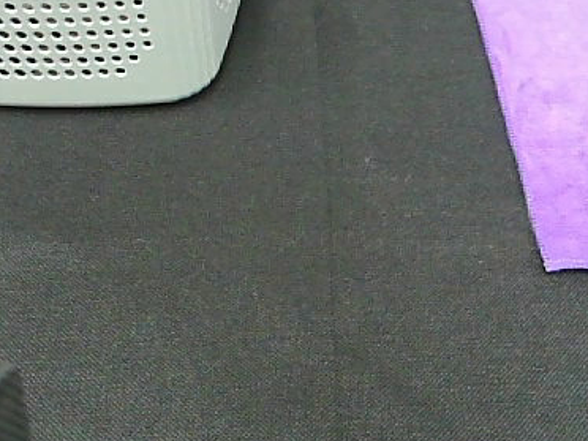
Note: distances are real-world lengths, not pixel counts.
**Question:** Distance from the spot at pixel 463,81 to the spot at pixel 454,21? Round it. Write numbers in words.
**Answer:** six centimetres

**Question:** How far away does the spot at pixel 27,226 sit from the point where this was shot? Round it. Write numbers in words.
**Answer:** thirty-nine centimetres

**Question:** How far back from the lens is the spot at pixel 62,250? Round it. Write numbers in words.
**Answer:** thirty-eight centimetres

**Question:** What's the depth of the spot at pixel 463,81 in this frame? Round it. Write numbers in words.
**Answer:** forty-five centimetres

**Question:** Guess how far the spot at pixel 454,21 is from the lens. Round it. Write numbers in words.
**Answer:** forty-nine centimetres

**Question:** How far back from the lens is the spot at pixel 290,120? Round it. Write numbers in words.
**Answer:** forty-three centimetres

